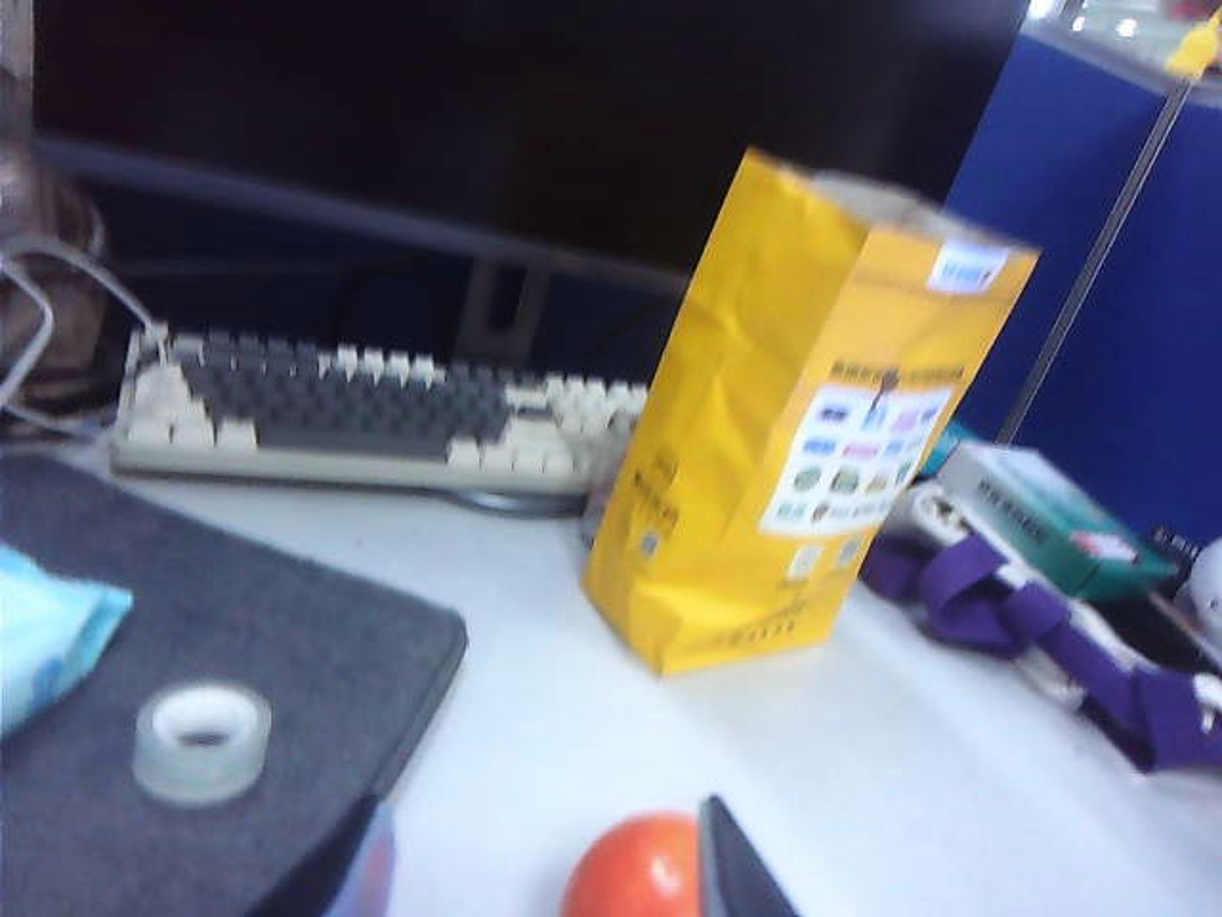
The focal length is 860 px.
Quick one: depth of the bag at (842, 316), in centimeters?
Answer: 40.0 cm
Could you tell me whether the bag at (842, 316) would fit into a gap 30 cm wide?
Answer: yes
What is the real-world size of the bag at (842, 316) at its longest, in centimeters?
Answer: 30.9 cm
